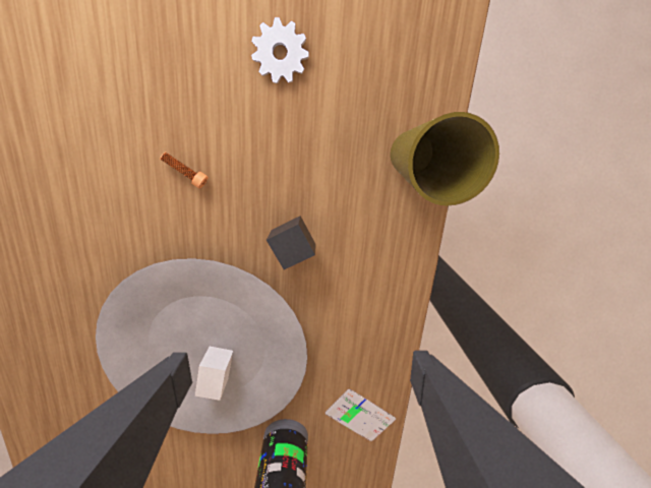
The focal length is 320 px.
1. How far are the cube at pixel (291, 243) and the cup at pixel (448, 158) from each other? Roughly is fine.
About 17 cm.
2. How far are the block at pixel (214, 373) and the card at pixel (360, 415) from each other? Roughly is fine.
About 21 cm.
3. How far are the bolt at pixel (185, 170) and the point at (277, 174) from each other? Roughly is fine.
About 9 cm.
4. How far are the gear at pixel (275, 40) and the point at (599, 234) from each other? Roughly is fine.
About 138 cm.
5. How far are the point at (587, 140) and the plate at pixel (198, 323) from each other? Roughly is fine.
About 130 cm.
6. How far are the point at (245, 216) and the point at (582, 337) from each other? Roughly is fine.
About 155 cm.
